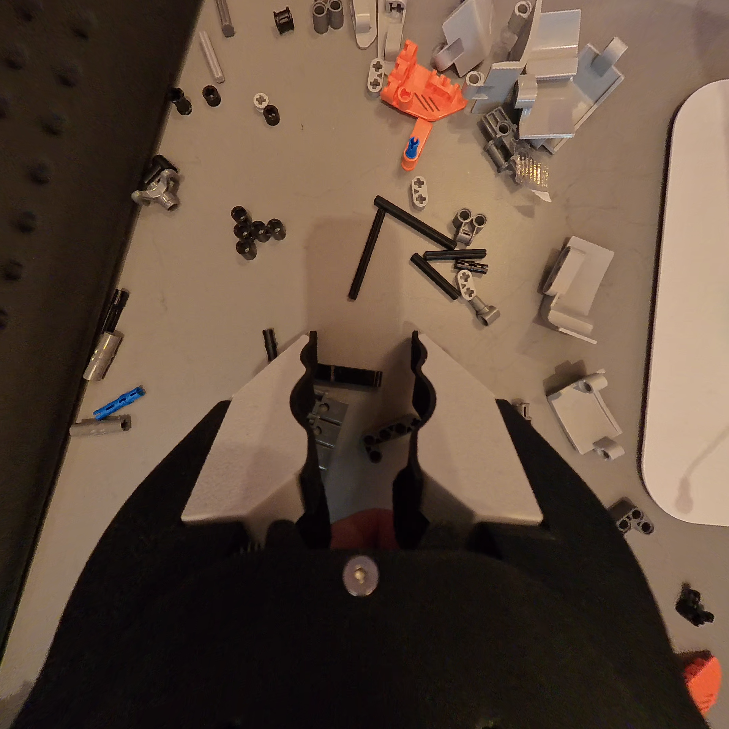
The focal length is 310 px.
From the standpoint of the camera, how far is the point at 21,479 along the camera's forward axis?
13.9 cm

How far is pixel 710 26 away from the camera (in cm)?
16.0

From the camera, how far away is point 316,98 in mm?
156

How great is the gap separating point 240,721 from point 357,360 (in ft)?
0.422

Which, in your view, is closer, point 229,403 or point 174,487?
point 174,487

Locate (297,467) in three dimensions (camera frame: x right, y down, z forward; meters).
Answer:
(-0.015, 0.024, 0.071)

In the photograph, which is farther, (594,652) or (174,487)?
(174,487)

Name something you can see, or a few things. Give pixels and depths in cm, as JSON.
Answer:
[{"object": "grey tabletop", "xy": [315, 158], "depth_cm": 15.6}]

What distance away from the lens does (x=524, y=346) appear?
15.9 centimetres

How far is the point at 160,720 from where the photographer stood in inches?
1.43

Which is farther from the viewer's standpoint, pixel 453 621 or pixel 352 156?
pixel 352 156

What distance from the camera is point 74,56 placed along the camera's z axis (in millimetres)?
131

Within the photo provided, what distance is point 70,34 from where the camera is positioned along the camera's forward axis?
131mm

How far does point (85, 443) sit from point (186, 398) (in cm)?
5.4

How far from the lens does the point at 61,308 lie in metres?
0.136

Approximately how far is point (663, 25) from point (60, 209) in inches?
12.16

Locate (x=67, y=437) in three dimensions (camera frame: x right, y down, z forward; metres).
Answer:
(-0.148, 0.036, 0.152)

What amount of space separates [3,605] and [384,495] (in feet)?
0.610
